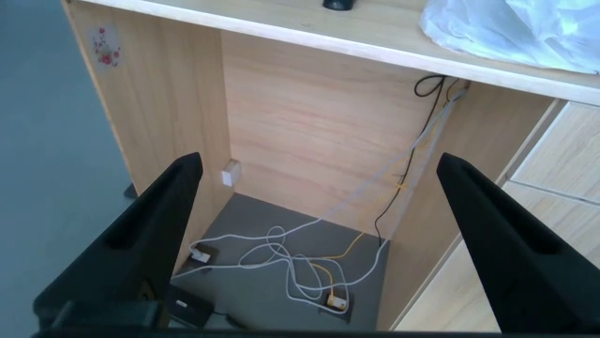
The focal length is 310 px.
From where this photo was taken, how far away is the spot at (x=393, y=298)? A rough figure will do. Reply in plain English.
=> Maybe 97 centimetres.
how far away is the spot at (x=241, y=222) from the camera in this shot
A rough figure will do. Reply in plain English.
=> That's 135 centimetres.
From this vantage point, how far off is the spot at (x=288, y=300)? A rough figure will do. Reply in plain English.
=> I'd say 114 centimetres.
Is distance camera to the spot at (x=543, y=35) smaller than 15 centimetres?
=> Nope.
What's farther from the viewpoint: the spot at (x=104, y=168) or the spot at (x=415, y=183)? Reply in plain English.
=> The spot at (x=104, y=168).
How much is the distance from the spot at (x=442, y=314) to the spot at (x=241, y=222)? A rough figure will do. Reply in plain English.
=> approx 86 centimetres
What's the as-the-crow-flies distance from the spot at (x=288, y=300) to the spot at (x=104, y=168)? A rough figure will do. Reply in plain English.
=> About 109 centimetres apart.
